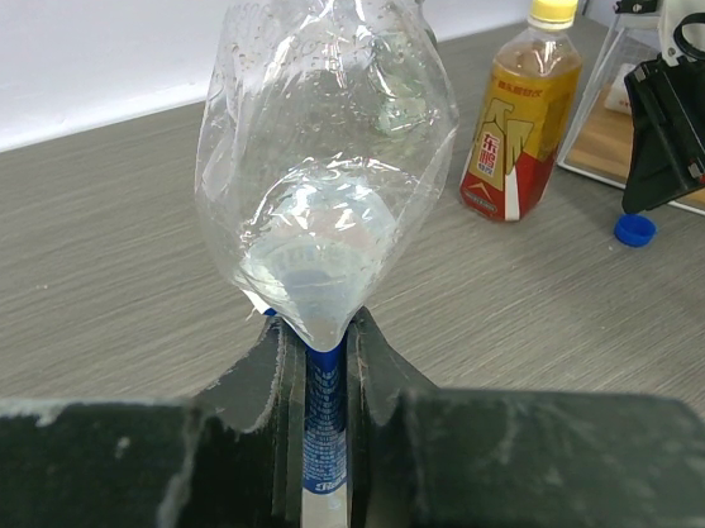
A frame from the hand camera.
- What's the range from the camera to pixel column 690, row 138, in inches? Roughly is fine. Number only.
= 14
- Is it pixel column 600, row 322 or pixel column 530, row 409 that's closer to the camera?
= pixel column 530, row 409
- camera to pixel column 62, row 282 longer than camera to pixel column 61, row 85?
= Nope
